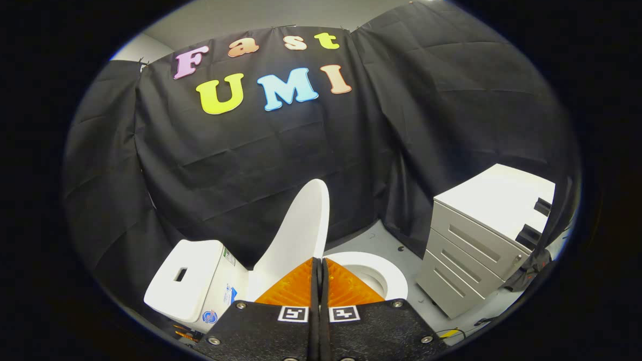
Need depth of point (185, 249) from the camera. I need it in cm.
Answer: 38.0 cm
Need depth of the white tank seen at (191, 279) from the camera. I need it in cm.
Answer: 26.8 cm
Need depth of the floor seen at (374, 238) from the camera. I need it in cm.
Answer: 111.8 cm
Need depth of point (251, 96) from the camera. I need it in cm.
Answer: 98.7 cm
